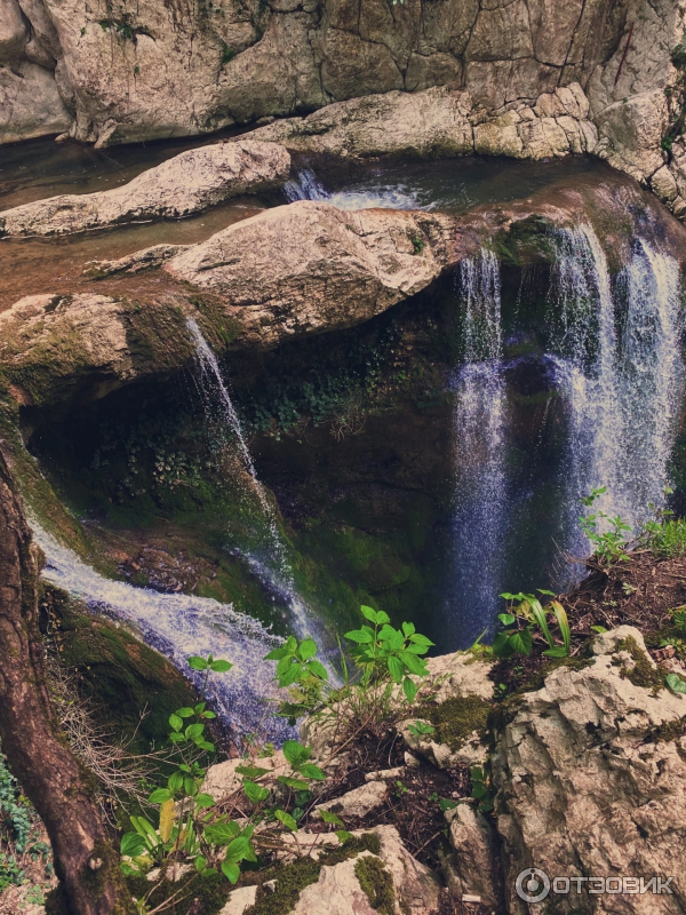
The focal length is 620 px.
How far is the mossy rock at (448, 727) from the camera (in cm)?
307.8
